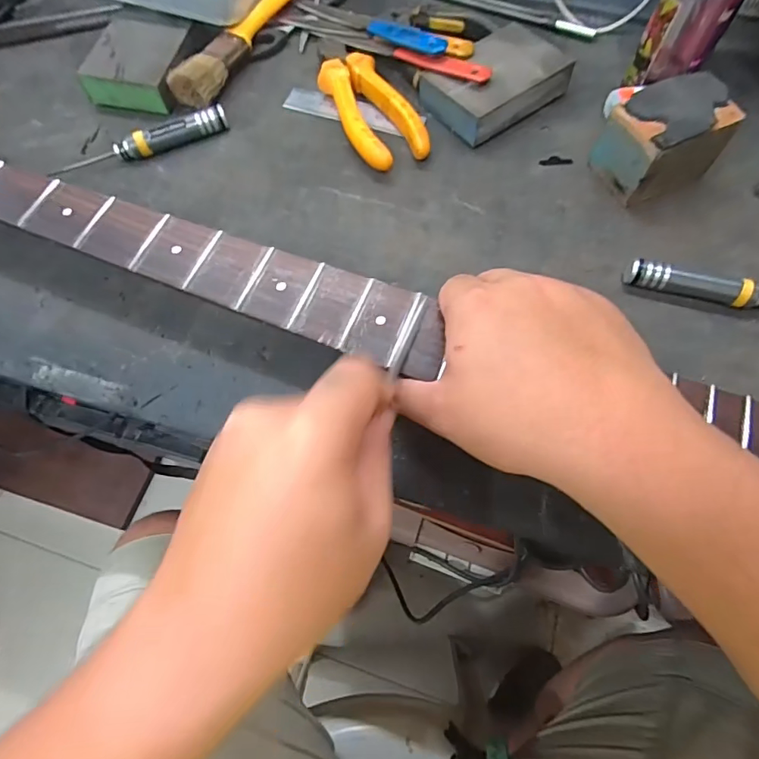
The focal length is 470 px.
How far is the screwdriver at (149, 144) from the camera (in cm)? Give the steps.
Edges: (48, 174), (226, 117)
True span parallel to the image plane ≈ 14.7 cm
Span in pixels = √((226 − 48)² + (174 − 117)²) = 187 px
Distance = focal length × true span ÷ span in pixels = 470 × 14.7 ÷ 187 = 36.9 cm
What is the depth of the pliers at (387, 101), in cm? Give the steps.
Edges: (339, 57), (417, 160)
True span parallel to the image plane ≈ 10.4 cm
Span in pixels = √((417 − 339)² + (160 − 57)²) = 129 px
Distance = focal length × true span ÷ span in pixels = 470 × 10.4 ÷ 129 = 37.9 cm
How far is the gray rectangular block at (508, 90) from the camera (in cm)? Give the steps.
Edges: (435, 118), (555, 45)
True span parallel to the image plane ≈ 11.2 cm
Span in pixels = √((555 − 435)² + (118 − 45)²) = 140 px
Distance = focal length × true span ÷ span in pixels = 470 × 11.2 ÷ 140 = 37.6 cm
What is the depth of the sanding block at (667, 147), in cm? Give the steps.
Edges: (607, 184), (718, 78)
True span parallel to the image plane ≈ 10.7 cm
Span in pixels = √((718 − 607)² + (184 − 78)²) = 153 px
Distance = focal length × true span ÷ span in pixels = 470 × 10.7 ÷ 153 = 32.9 cm
